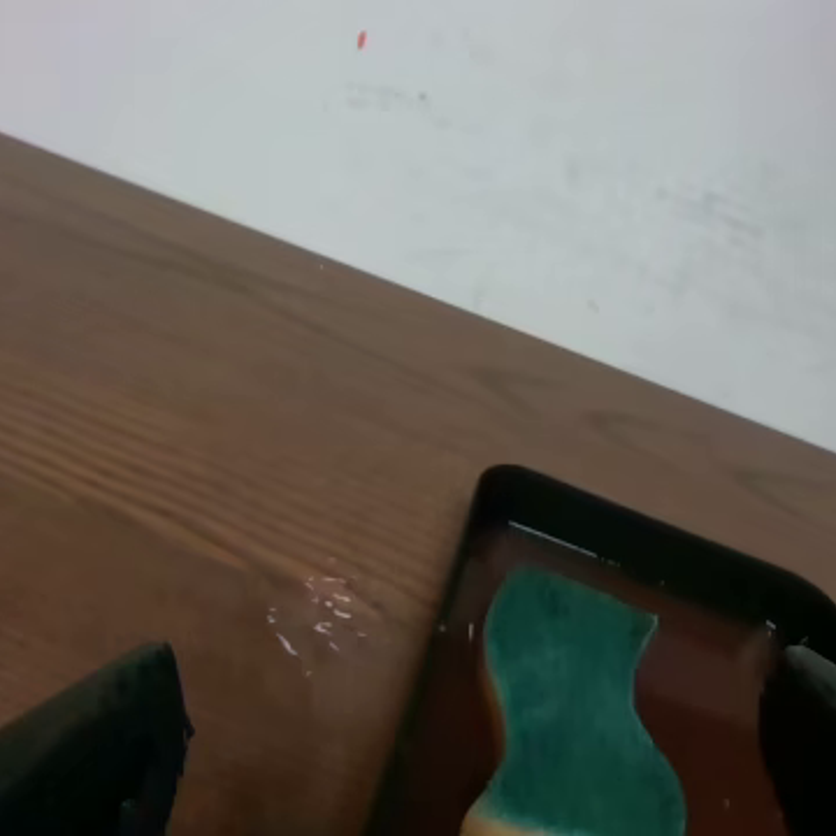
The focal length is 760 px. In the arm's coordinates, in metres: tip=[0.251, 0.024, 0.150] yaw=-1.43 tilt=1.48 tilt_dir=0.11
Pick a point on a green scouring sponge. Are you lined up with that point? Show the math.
Green scouring sponge: pixel (586, 781)
Spot straight below the gripper: below the image
Gap right in the image ≈ 0.088 m
Gap up in the image ≈ 0.089 m
Image right, in the arm's axes = (cos(yaw), sin(yaw)) = (cos(-1.43), sin(-1.43)) = (0.140, -0.990)
Image up, in the arm's axes = (-sin(yaw), cos(yaw)) = (0.990, 0.140)
Move = gap right * image right + gap up * image up = 0.088 * (0.140, -0.990) + 0.089 * (0.990, 0.140) = (0.100, -0.075) m
New position = tip + move = (0.251, 0.024) + (0.100, -0.075) = (0.351, -0.051) m
Distance to move = sqrt(0.100^2 + (-0.075)^2) = 0.125 m
Lined up (within 0.02 m)? 0.125 >= 0.02, so no
